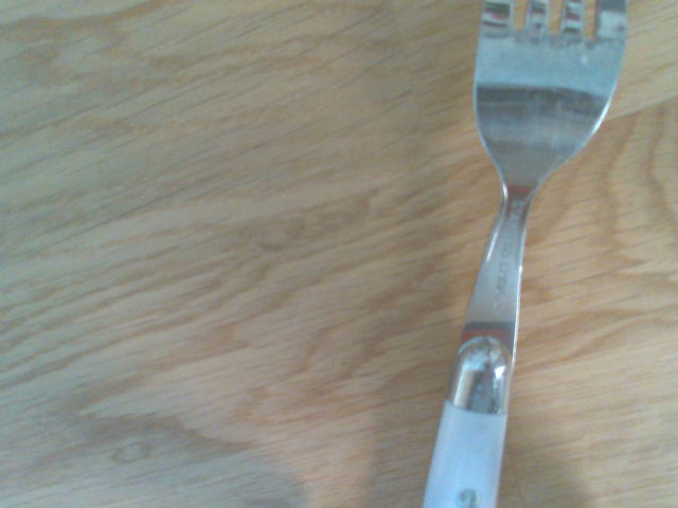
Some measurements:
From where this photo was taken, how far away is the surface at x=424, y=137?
0.144 meters.
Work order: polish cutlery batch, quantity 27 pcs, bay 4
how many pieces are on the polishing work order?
27 pcs
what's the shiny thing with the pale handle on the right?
a fork
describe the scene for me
A metal fork with a pale whitish handle lies on a light brown wooden surface. The tips of its tines and the end of its handle are cut off by the frame. The rest of the surface in view is empty, with some soft shadows near the bottom.
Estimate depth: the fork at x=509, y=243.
0.130 meters.
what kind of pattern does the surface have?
wood grain
